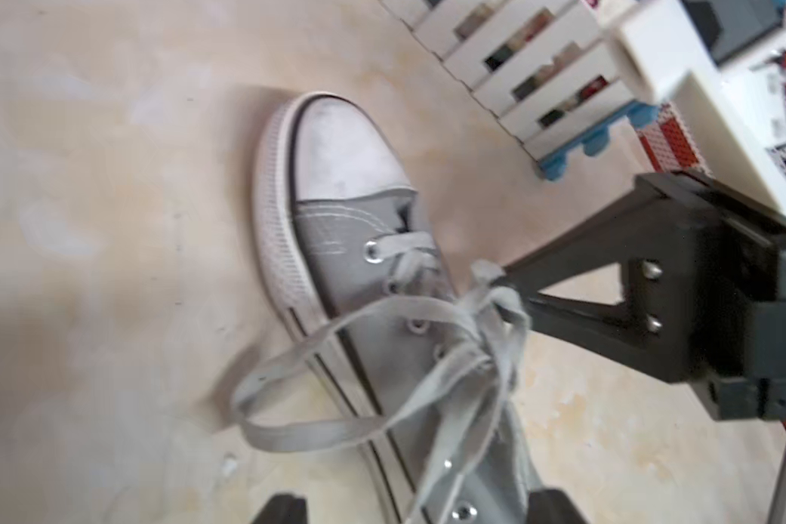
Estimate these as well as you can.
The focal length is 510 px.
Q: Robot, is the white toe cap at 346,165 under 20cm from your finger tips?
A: yes
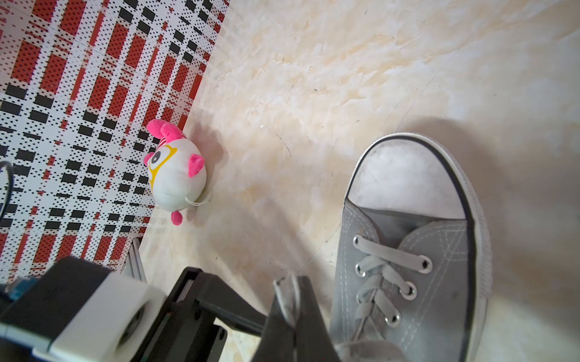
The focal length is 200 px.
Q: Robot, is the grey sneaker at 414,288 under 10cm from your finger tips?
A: yes
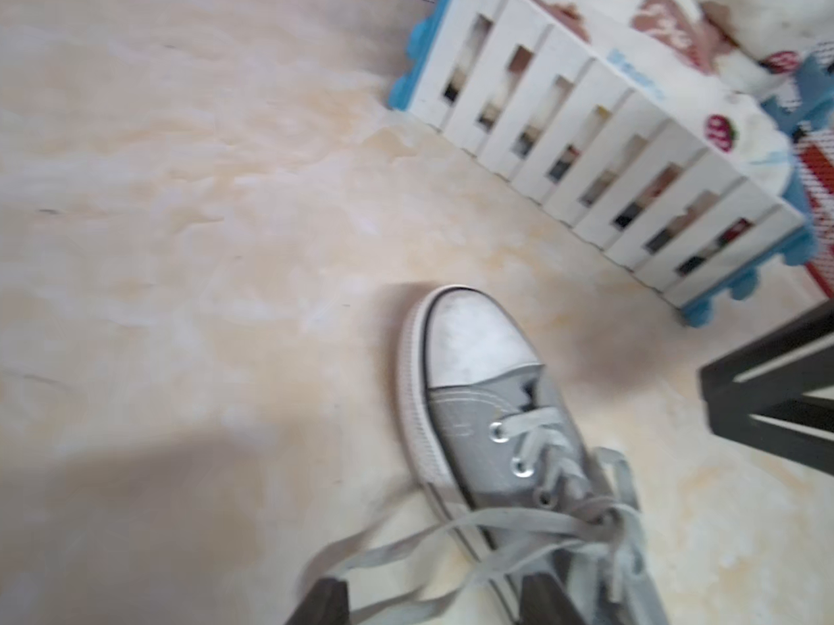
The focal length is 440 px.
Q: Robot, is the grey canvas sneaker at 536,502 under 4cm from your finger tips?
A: no
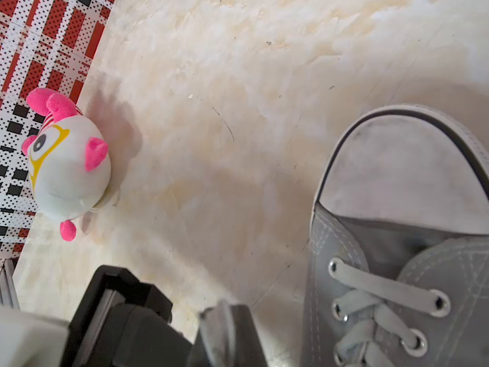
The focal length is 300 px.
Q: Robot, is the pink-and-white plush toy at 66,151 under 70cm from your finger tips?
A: yes
